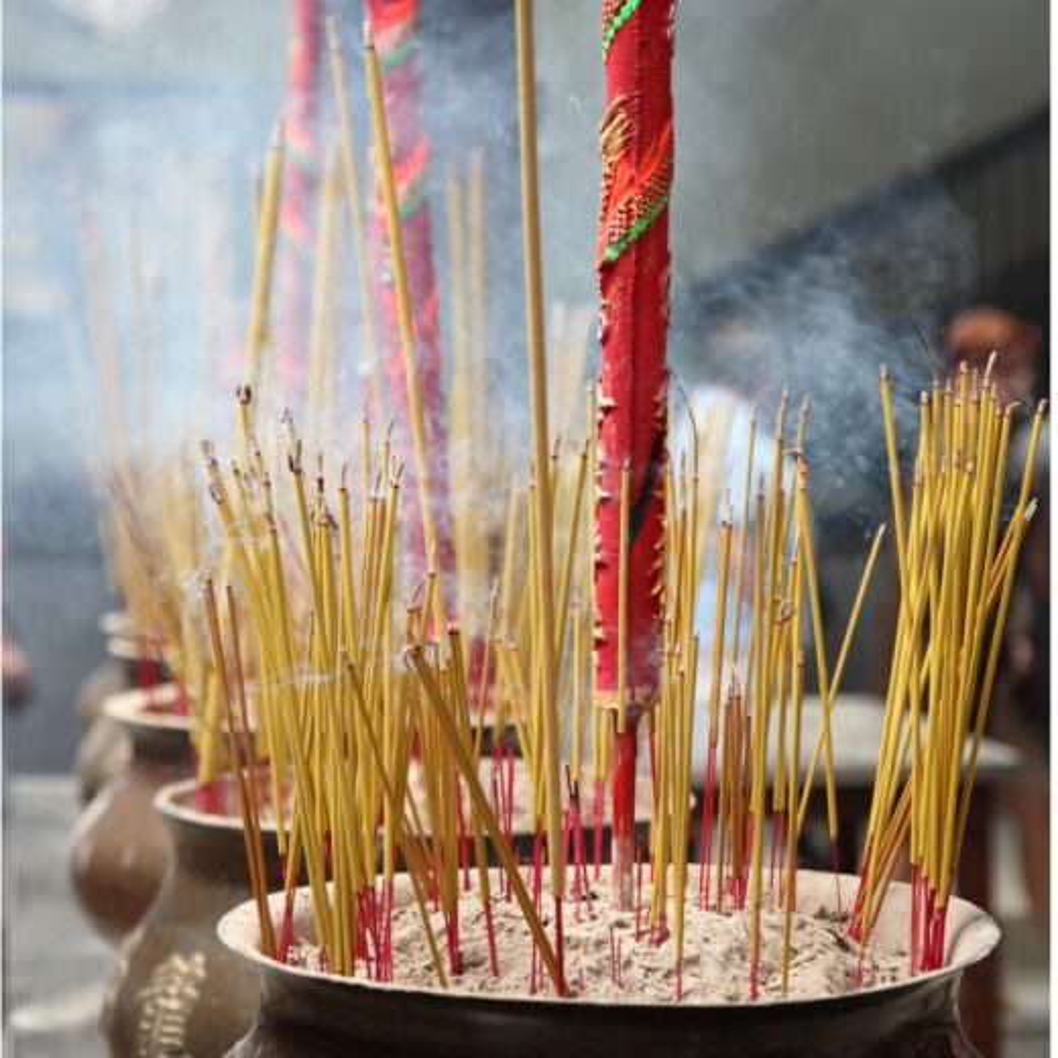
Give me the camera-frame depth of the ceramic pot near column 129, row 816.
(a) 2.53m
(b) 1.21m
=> a
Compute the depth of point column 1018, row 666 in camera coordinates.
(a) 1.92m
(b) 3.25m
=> b
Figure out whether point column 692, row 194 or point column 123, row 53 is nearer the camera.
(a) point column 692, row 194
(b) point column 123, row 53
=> a
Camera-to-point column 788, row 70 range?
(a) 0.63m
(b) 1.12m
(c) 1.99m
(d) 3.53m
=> c
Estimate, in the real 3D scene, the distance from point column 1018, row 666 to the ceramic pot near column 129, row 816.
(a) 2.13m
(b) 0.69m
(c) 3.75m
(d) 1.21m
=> d
